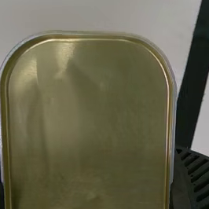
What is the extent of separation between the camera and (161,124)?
3.66 inches

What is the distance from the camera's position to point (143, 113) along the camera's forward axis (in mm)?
93

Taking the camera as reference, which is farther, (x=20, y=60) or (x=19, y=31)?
(x=19, y=31)

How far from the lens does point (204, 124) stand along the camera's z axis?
0.233 meters

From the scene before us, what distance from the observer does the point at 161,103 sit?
3.67 inches

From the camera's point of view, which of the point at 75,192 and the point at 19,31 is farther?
the point at 19,31

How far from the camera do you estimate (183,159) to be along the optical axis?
0.351 feet

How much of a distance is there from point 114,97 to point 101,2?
163 mm

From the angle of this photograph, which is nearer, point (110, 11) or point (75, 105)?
point (75, 105)

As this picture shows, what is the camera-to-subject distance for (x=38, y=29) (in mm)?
237

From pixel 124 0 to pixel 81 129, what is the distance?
0.170 metres

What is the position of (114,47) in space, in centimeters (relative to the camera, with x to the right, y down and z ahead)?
(0.3, -1.7, 9.4)

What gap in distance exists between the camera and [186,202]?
0.274 feet

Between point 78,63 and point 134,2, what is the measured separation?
0.532 ft

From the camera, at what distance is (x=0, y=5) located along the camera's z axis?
0.781ft

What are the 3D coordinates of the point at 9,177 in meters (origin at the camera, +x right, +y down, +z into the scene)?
(-0.029, 0.022, 0.094)

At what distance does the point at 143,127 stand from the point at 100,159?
0.054 feet

